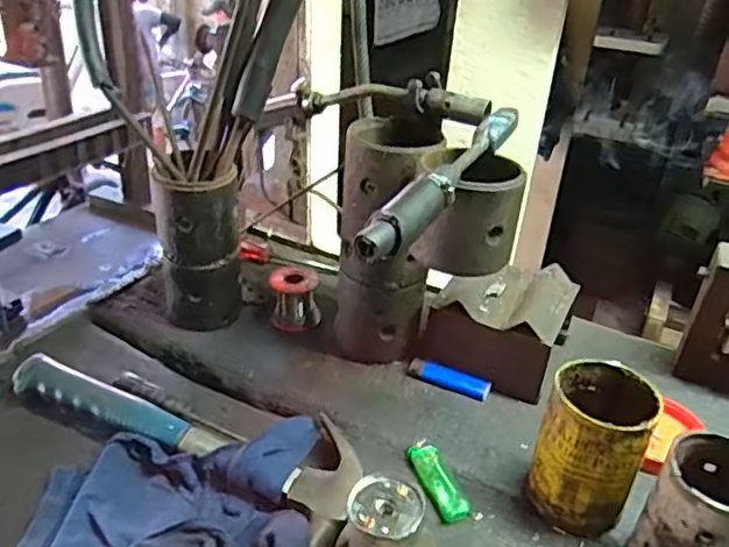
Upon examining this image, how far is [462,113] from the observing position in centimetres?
58.8

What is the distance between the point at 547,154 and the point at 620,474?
0.732m

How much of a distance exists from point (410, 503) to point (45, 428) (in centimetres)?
34.4

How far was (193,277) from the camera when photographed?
0.669 m

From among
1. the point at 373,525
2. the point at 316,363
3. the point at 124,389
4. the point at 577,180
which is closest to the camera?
the point at 373,525

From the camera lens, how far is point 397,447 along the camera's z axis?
583mm

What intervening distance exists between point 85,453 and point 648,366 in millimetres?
553

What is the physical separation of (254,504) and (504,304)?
0.977 feet

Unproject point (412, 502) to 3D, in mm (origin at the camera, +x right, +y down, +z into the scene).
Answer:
(33, 154, 440)

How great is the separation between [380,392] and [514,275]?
192 millimetres

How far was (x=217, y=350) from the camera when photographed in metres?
0.691

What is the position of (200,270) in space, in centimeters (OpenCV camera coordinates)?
(-16.6, -0.3, 66.5)

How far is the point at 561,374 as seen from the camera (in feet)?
1.645

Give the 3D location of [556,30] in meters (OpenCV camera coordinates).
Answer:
(0.225, -0.285, 0.768)

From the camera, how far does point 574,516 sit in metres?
0.500

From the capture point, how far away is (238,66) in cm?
59.9

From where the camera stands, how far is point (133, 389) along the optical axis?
59.6 cm

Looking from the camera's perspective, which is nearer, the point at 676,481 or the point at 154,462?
the point at 676,481

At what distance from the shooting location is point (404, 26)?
2775 mm

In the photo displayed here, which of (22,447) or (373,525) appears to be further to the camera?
(22,447)

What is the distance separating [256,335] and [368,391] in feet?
0.500

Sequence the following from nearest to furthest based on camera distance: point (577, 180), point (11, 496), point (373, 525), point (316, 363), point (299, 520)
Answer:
point (373, 525) → point (299, 520) → point (11, 496) → point (316, 363) → point (577, 180)
